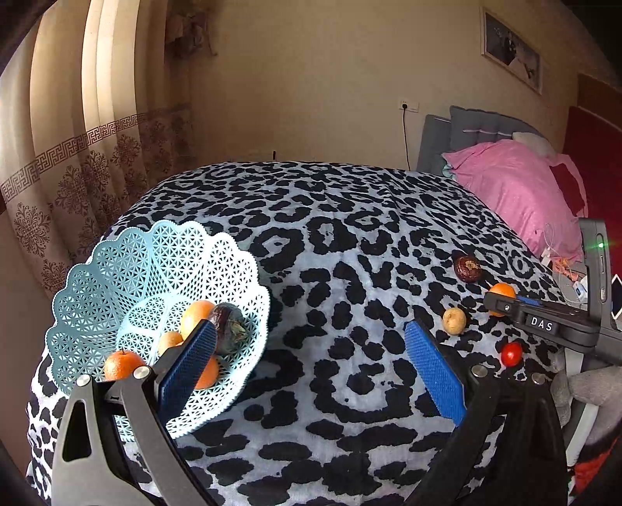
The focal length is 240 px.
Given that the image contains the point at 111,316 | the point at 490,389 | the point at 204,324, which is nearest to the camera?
the point at 490,389

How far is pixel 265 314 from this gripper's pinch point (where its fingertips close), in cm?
5.3

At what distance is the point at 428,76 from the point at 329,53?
76.9cm

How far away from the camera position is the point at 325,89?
1336 mm

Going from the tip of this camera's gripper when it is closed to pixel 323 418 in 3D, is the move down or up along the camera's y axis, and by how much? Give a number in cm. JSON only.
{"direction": "down", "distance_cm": 9.0}

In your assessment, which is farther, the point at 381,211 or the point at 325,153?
the point at 325,153

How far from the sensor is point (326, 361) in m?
0.191

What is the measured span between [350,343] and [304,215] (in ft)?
0.668

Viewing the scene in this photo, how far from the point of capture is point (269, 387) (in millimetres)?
170

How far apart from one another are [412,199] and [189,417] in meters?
0.482

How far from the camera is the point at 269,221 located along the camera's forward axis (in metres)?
0.333

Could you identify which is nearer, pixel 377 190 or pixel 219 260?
pixel 219 260

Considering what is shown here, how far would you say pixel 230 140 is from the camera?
4.857 feet

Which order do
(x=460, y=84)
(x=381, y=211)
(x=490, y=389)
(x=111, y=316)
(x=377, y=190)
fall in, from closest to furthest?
(x=490, y=389), (x=111, y=316), (x=381, y=211), (x=377, y=190), (x=460, y=84)

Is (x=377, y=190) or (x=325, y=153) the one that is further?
(x=325, y=153)

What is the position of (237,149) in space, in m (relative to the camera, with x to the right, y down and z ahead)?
(-0.505, -0.752, 1.528)

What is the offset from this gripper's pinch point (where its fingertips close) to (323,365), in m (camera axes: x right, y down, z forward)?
(0.013, 0.059, 0.058)

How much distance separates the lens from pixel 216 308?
6.31 inches

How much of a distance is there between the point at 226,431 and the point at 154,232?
21.1cm

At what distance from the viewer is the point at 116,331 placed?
178mm

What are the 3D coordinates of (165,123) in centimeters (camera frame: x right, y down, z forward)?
(-78.9, -73.0, 100.2)

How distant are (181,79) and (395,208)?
62.11 inches

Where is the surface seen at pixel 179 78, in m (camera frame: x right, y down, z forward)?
(-0.819, -1.123, 1.046)

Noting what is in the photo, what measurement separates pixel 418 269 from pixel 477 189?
51.53 inches

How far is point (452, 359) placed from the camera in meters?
0.073

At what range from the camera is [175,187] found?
409 mm

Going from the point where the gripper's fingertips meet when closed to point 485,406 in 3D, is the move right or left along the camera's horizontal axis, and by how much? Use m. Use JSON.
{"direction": "right", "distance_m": 0.055}
